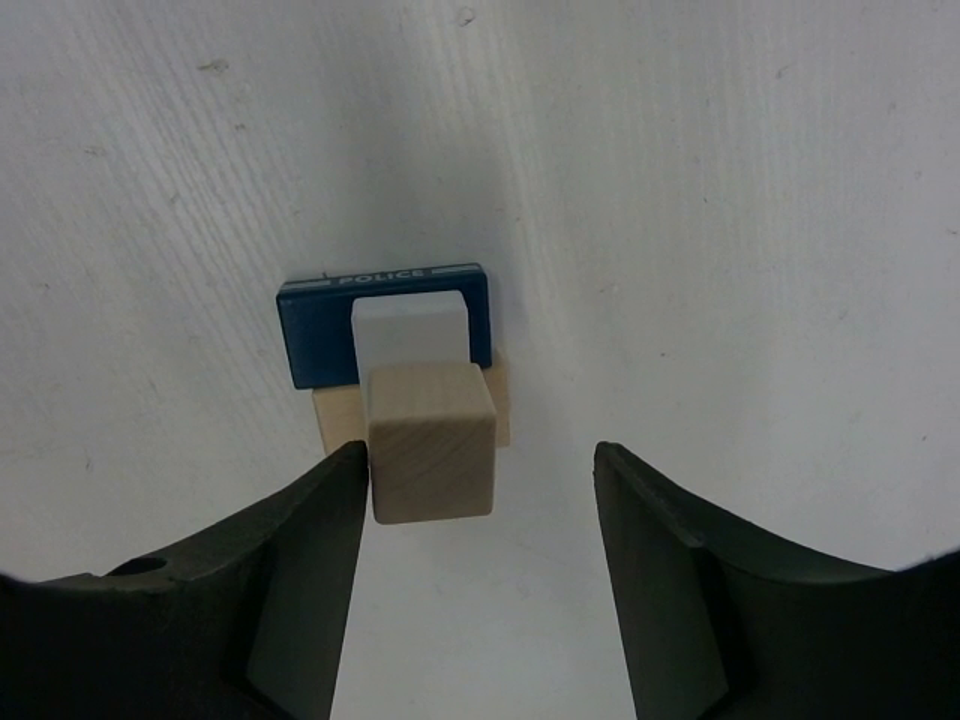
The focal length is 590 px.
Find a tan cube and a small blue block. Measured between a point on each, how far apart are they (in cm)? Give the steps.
Tan cube: pixel (431, 428), depth ≈ 13.0 cm
Small blue block: pixel (315, 308), depth ≈ 16.2 cm
Difference across the image ≈ 4.6 cm
Depth difference = 16.2 − 13.0 = 3.2 cm
Distance = √(difference across the image² + depth difference²) = √(4.6² + 3.2²) = 5.6 cm
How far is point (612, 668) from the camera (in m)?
0.274
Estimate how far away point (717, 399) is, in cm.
21.6
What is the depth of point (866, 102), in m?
0.177
